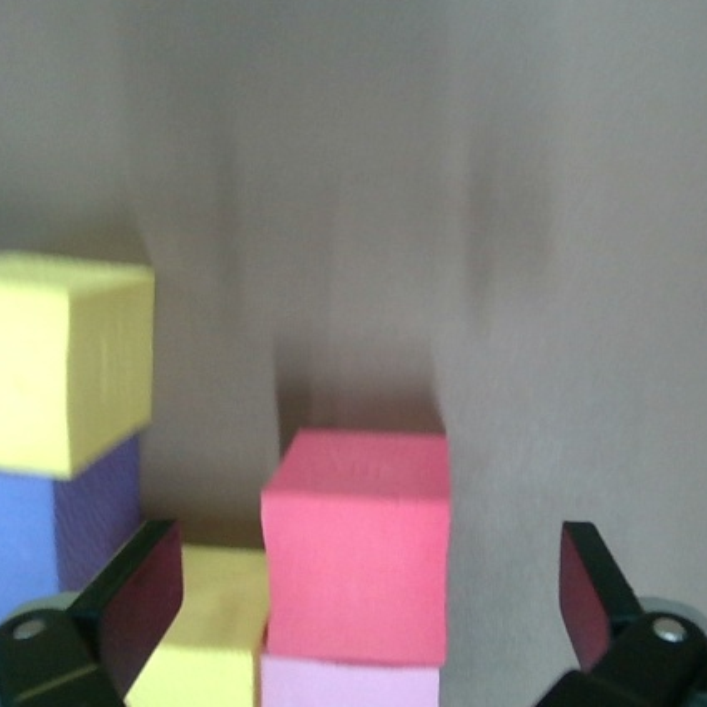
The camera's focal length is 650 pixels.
Are the gripper fingertips closer than 0.2 m to the yellow block seen at [203, 664]?
Options: Yes | No
Yes
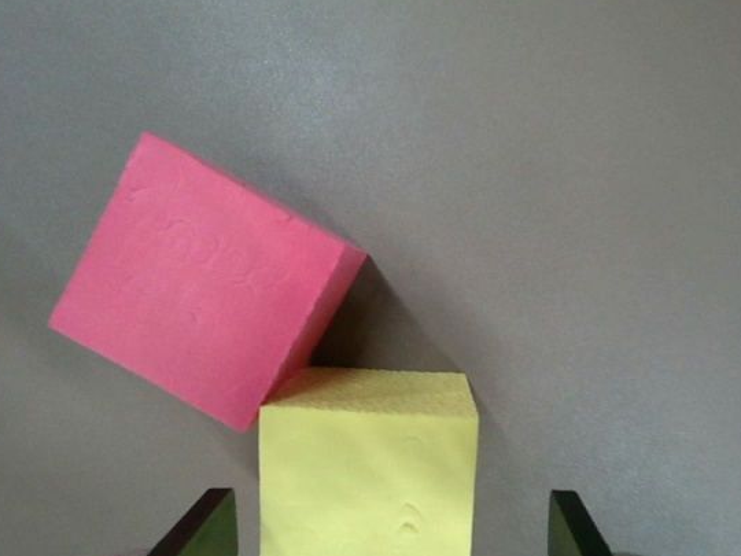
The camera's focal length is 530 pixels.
Are the gripper fingertips closer than 0.019 m to the yellow block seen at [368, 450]?
Options: No | Yes
No
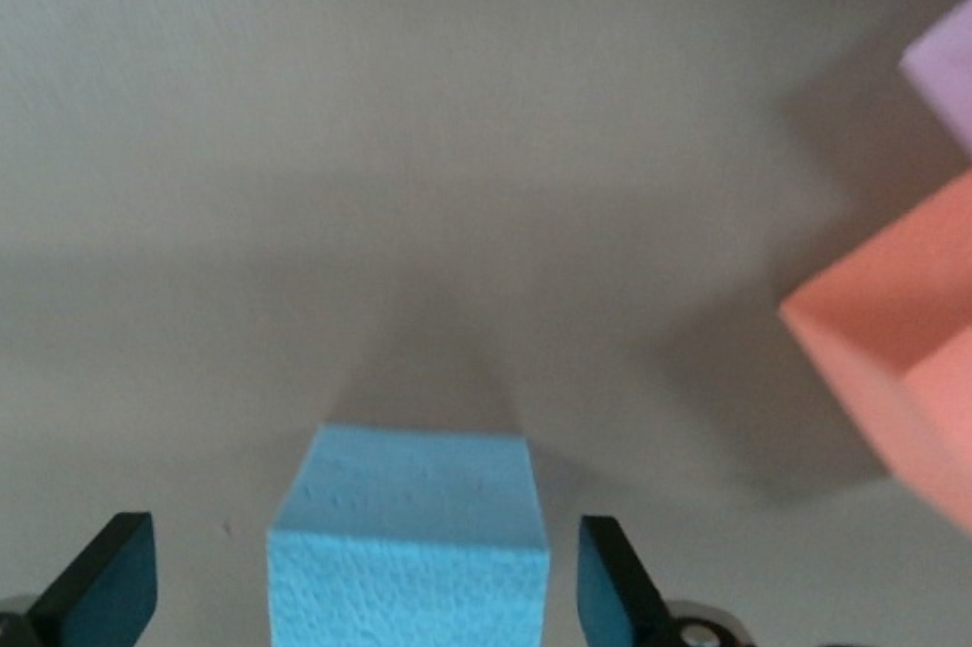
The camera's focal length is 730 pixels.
Are the gripper fingertips closer than 0.1 m to the red block seen at [898, 322]?
Options: No | Yes
No
